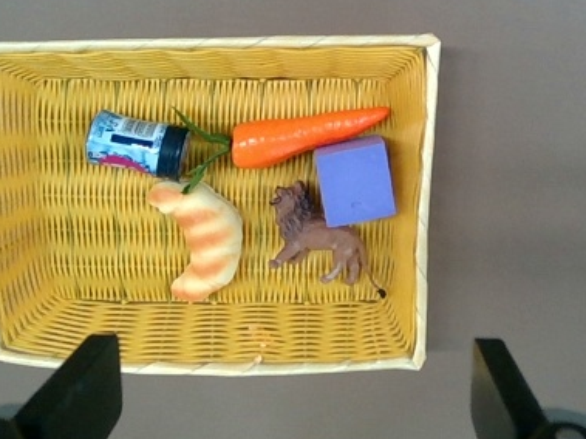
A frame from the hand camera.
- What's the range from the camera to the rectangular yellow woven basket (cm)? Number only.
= 55.4
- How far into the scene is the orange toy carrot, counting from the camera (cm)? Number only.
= 52.2
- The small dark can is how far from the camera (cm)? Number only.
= 50.2
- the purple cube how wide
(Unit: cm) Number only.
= 6.1
